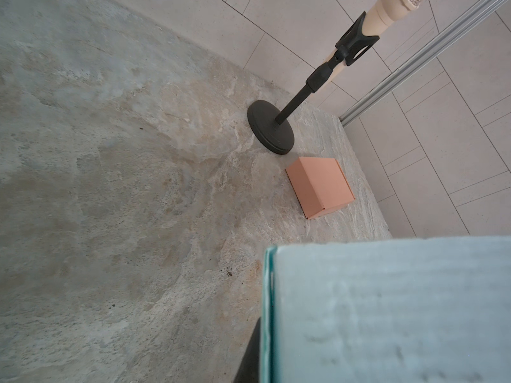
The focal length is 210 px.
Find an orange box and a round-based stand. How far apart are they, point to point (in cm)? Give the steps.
Orange box: pixel (320, 184), depth ~ 40.6 cm
Round-based stand: pixel (275, 134), depth ~ 42.0 cm
Offset in the image plane ~ 12.5 cm
Depth offset = 42.0 - 40.6 = 1.4 cm
Distance = sqrt(offset in the image plane**2 + depth offset**2) = sqrt(12.5**2 + 1.4**2) = 12.6 cm
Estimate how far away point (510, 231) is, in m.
0.546
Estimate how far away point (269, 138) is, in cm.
40.7
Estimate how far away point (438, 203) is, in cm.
64.7
